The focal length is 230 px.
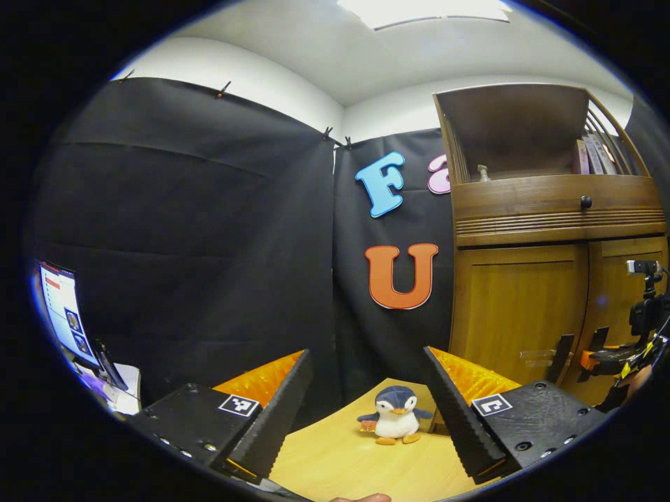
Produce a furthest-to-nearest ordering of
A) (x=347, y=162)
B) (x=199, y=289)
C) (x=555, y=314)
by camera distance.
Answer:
(x=347, y=162) > (x=199, y=289) > (x=555, y=314)

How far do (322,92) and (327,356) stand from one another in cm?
225.7

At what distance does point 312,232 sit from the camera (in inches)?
34.12

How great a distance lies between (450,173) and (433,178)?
43.9cm

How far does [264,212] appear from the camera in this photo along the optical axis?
73.7cm

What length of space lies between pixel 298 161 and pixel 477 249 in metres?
0.77

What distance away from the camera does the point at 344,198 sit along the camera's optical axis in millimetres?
972

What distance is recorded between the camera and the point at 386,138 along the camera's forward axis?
93.4 cm

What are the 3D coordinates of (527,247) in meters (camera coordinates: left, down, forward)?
(-0.331, -0.008, 0.280)

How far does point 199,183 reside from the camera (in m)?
0.58

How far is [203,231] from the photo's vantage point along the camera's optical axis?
23.24 inches

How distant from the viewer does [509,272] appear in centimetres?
30.0

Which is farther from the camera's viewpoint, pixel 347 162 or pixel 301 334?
pixel 347 162

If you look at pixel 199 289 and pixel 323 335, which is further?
pixel 323 335

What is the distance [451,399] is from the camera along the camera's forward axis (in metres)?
0.07

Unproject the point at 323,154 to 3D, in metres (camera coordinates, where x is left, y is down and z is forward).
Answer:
(0.069, -0.503, 0.944)

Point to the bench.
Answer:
[346, 467]

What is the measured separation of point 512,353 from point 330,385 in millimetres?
797
